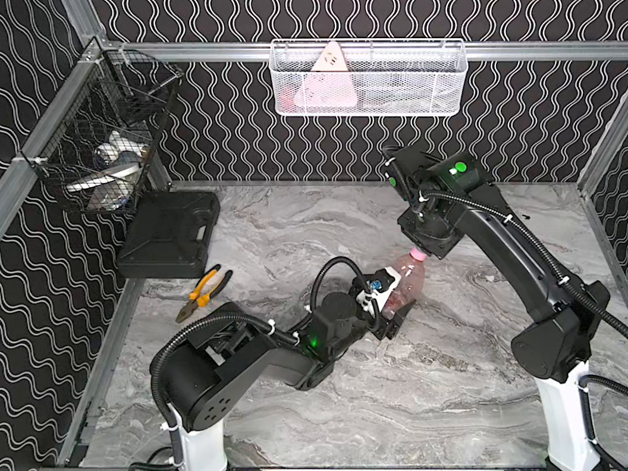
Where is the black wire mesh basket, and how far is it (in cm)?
(96, 157), 86.0 cm
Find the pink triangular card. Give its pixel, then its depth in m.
(329, 84), 0.899 m
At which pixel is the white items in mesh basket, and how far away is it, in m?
(110, 184), 0.751 m
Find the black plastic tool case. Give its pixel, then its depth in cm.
(166, 233), 105.8 cm
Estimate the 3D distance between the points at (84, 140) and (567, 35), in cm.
104.1
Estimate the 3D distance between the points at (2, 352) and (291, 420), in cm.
48.9
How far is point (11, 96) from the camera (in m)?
0.71
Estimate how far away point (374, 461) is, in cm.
80.0
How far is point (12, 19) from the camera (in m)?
0.72
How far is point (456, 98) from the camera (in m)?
0.94
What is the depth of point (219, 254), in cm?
109.1
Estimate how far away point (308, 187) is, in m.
1.25
